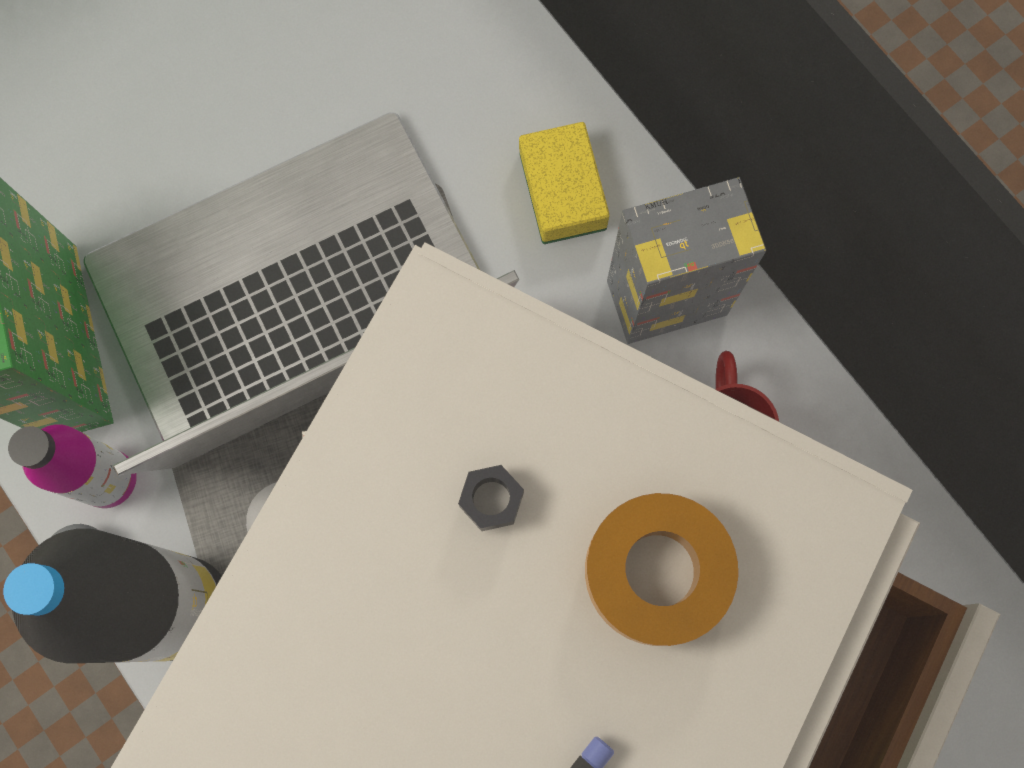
What width must the gripper clear to close on the nut at 484,478? Give it in centimeters. Leave out the unit. Answer: 2.6
The nut at 484,478 is how far from the camera? Give it in centimeters. Leave out the unit. Answer: 51.4
Which sits further from the lens, the bottle at 71,465 or the laptop at 267,286? Answer: laptop
